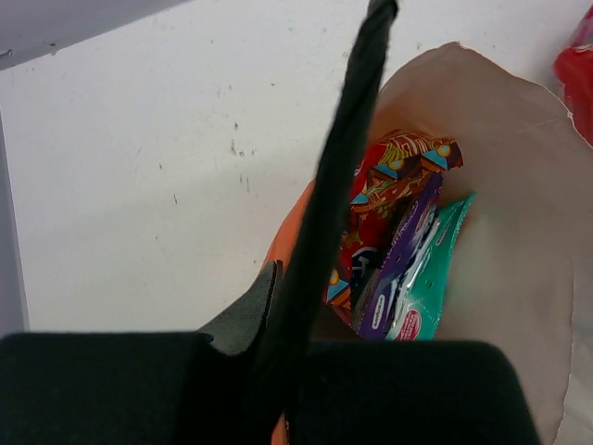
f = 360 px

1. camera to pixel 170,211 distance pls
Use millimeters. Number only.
438
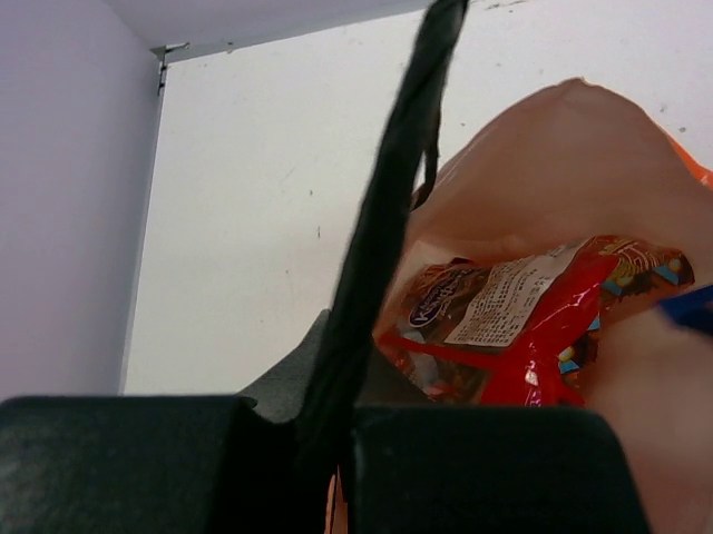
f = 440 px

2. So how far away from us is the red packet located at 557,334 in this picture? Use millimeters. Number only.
203
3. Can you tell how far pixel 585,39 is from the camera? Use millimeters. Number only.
450
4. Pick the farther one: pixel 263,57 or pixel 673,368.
pixel 263,57
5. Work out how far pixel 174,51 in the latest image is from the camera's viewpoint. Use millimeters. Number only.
598
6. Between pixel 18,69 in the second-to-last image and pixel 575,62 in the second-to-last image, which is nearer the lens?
pixel 575,62 in the second-to-last image
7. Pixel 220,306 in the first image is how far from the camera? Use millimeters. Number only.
409
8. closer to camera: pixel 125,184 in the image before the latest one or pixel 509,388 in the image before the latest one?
pixel 509,388 in the image before the latest one
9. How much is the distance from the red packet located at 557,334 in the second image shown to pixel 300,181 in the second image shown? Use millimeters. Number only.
342
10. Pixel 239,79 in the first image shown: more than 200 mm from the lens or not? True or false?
true
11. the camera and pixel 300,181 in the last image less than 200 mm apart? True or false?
false
